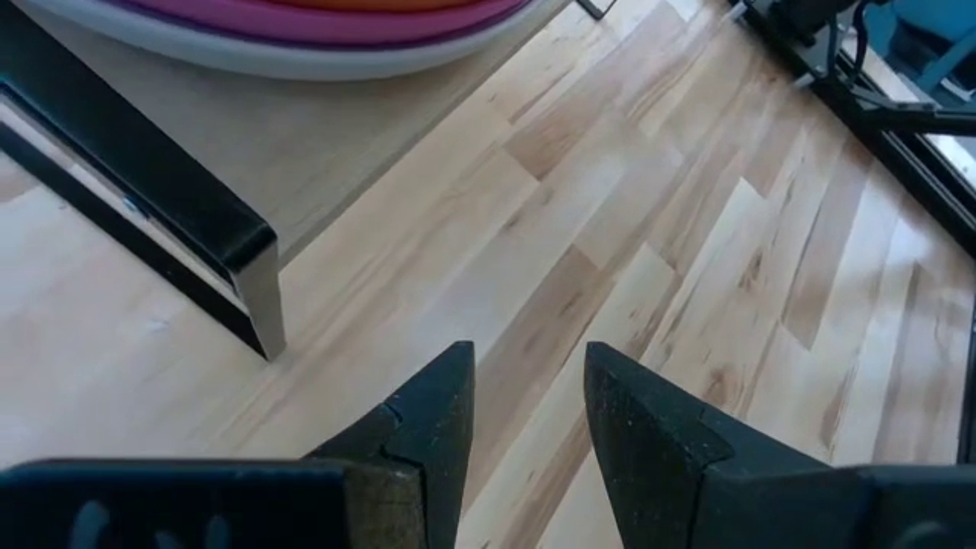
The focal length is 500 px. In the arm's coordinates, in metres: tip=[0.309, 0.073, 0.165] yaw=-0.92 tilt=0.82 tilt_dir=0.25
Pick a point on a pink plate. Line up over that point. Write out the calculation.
Pink plate: pixel (398, 31)
Spot straight below the gripper: (382, 433)
Gap right in the picture ≈ -0.039 m (measured parallel to the ground, though from here the point appears right of the landing spot)
Gap up in the picture ≈ 0.074 m
Picture right, in the arm's axes = (cos(yaw), sin(yaw)) = (cos(-0.92), sin(-0.92)) = (0.606, -0.796)
Picture up, in the arm's axes = (-sin(yaw), cos(yaw)) = (0.796, 0.606)
Move = gap right × picture right + gap up × picture up = -0.039 × (0.606, -0.796) + 0.074 × (0.796, 0.606) = (0.035, 0.076) m
New position = tip + move = (0.309, 0.073) + (0.035, 0.076) = (0.344, 0.149) m
Distance to move = √(0.035² + 0.076²) = 0.084 m
Lined up before the move (within 0.02 m)? 0.084 ≥ 0.02, so no
